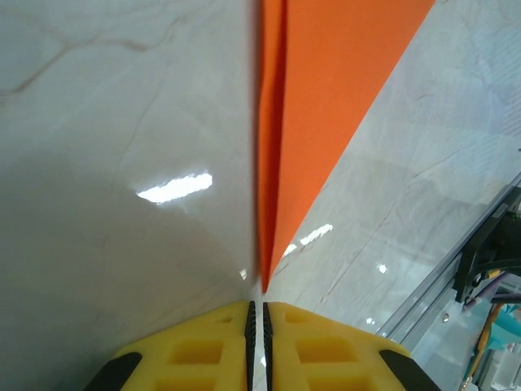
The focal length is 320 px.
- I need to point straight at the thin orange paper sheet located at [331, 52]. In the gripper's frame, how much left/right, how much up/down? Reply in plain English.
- The in-plane displacement from the gripper axis to the thin orange paper sheet located at [331, 52] amounts to 1.9 cm to the right and 7.0 cm up.
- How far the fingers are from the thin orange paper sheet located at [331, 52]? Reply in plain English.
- The gap between the jaw tips and the thin orange paper sheet located at [331, 52] is about 7.6 cm.
